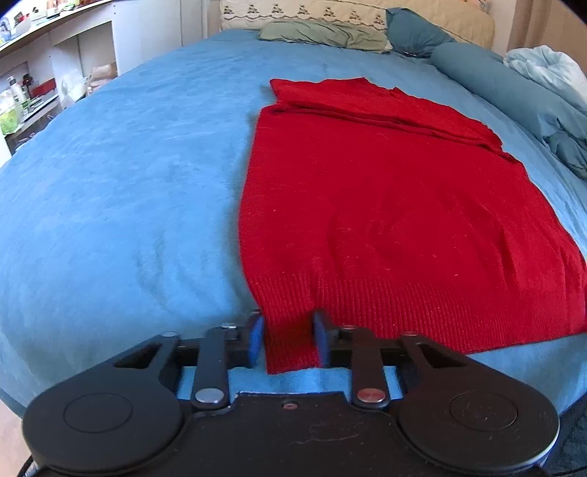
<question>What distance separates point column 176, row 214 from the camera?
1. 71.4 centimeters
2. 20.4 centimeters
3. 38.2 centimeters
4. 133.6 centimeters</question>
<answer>2.</answer>
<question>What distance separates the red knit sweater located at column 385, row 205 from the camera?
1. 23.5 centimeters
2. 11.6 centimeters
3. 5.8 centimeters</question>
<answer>1.</answer>
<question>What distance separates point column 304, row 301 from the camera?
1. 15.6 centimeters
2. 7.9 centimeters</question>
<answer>1.</answer>
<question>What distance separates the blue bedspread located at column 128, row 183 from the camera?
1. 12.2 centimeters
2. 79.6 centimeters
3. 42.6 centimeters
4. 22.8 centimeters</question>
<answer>4.</answer>
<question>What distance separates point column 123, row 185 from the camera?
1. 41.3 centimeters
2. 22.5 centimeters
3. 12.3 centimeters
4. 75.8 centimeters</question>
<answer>2.</answer>
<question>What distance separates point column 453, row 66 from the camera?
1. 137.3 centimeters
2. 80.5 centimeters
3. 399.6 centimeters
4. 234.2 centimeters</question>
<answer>2.</answer>
